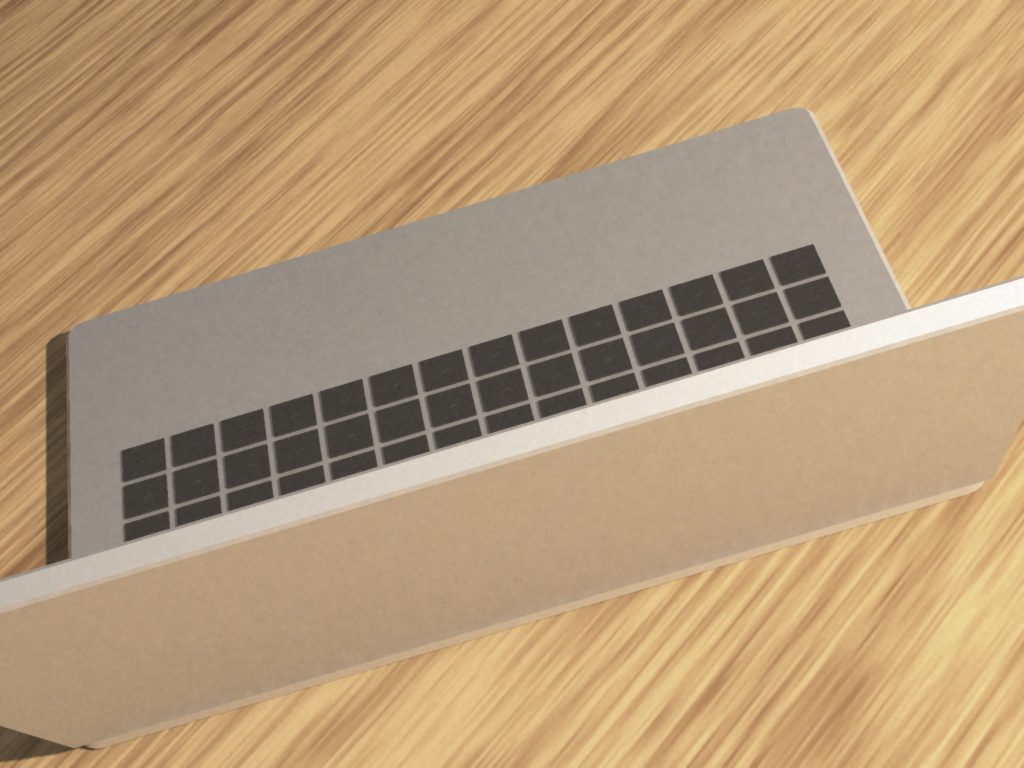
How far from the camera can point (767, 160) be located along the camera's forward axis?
77.3cm

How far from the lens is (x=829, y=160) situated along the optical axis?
764 millimetres

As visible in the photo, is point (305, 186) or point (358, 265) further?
point (305, 186)

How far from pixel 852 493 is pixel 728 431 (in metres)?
0.123

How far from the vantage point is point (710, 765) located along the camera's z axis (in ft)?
1.967

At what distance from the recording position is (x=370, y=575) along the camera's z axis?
21.13 inches

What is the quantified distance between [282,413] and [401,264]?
84 millimetres

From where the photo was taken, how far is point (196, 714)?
0.654 metres

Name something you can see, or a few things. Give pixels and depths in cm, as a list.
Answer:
- laptop (471, 367): 73.0 cm

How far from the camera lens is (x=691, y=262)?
29.21 inches

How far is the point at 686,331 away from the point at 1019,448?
0.125 meters

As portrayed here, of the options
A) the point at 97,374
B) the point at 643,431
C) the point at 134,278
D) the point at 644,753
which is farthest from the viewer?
the point at 134,278

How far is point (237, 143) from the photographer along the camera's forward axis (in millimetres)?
886

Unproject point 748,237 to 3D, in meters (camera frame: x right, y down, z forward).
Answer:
(0.087, -0.054, 0.744)

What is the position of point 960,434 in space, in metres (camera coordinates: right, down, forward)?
(0.126, 0.014, 0.569)

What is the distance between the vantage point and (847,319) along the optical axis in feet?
2.297

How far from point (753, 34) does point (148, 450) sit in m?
0.313

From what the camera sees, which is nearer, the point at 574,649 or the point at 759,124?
the point at 574,649
